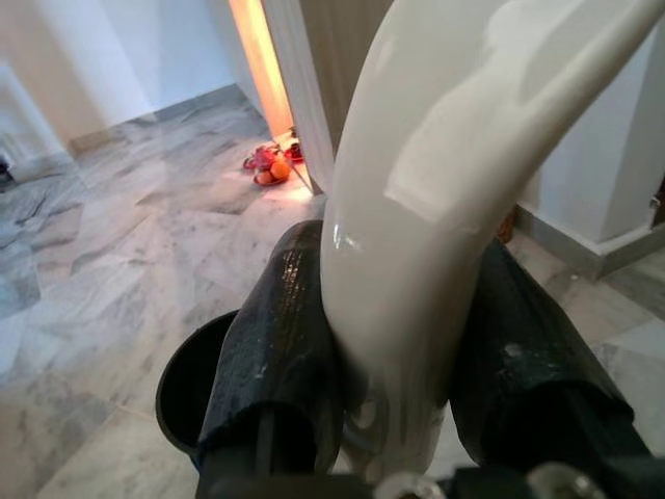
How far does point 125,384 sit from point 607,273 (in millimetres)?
1208

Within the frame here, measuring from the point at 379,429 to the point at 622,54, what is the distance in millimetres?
75

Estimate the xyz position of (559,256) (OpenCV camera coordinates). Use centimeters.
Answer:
(56.9, 2.8, 105.5)

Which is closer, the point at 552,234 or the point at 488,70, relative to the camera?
the point at 488,70

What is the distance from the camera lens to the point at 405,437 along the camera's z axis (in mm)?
74

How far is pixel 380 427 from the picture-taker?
7.0cm

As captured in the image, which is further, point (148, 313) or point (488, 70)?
point (148, 313)

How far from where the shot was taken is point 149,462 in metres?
0.882

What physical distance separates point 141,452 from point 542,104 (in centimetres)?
105.5

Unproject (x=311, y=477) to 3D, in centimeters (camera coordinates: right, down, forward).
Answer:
(-0.4, 4.5, 8.1)

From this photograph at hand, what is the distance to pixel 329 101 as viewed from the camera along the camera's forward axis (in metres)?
0.988

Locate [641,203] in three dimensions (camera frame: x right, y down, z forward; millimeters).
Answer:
(665, -90, 905)

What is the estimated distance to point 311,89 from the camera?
1.042 meters

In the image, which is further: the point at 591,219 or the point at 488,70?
the point at 591,219

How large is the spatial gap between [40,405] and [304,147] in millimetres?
1033

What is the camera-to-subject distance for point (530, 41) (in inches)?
2.64

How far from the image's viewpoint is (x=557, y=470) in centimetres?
7.7

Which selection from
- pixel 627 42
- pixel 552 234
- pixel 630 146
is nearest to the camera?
pixel 627 42

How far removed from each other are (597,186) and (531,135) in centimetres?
97.2

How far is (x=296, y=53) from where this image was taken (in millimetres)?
1051

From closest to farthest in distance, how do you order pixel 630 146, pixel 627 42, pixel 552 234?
pixel 627 42
pixel 630 146
pixel 552 234

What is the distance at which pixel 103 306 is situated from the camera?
4.330 feet
